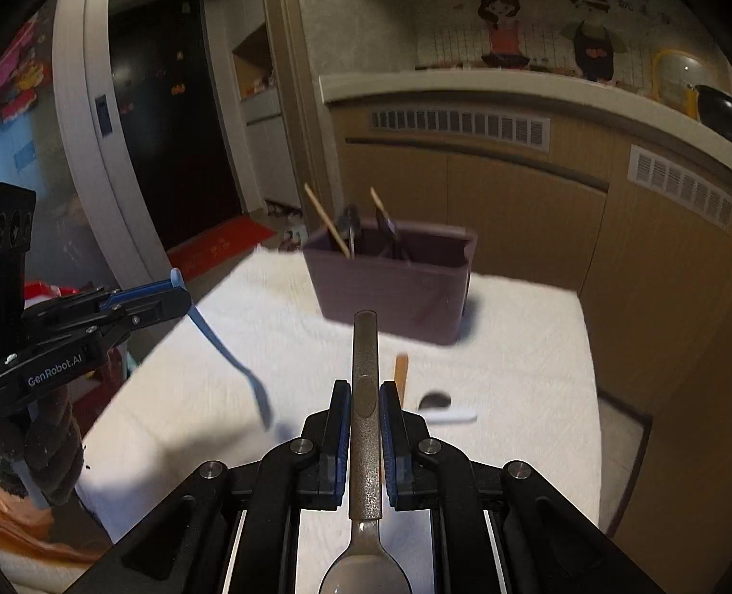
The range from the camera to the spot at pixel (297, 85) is 32.9 inches.
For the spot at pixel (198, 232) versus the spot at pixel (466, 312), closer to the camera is the spot at pixel (466, 312).
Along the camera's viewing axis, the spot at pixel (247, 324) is 15.9 inches out.
